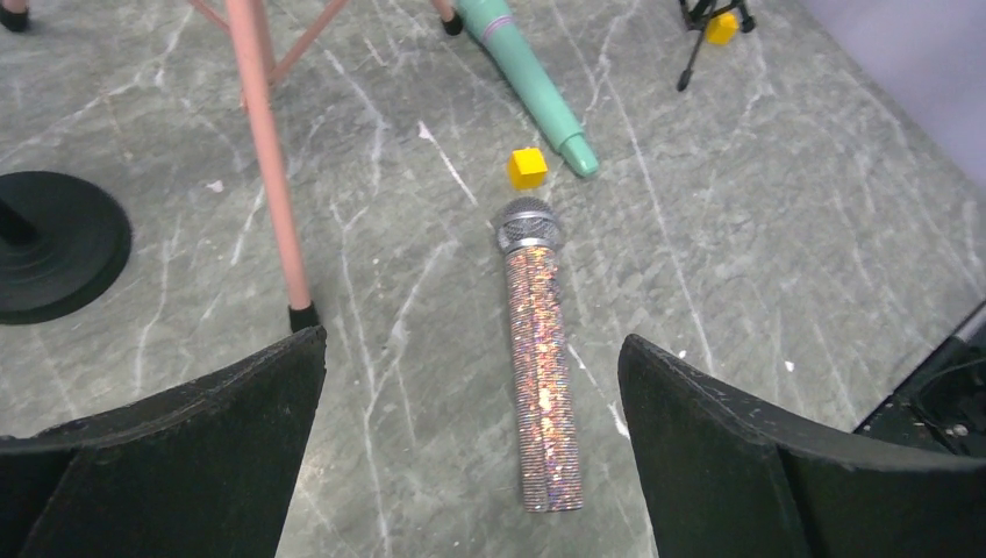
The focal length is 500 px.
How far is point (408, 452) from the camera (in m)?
0.343
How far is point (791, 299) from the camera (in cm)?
47.5
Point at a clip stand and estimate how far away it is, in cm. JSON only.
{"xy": [693, 22], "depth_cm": 58.3}
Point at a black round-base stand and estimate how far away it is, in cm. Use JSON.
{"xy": [63, 220], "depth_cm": 33.5}
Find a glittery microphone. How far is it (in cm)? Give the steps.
Pixel: (528, 233)
Edge pixels: (525, 197), (552, 510)
Size in pixels = √((552 - 525)² + (510 - 197)²) = 314 px
Physical size ≈ 22.7 cm
Depth = focal length × physical size / size in pixels = 500 × 22.7 / 314 = 36.1 cm
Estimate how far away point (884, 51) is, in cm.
66.9
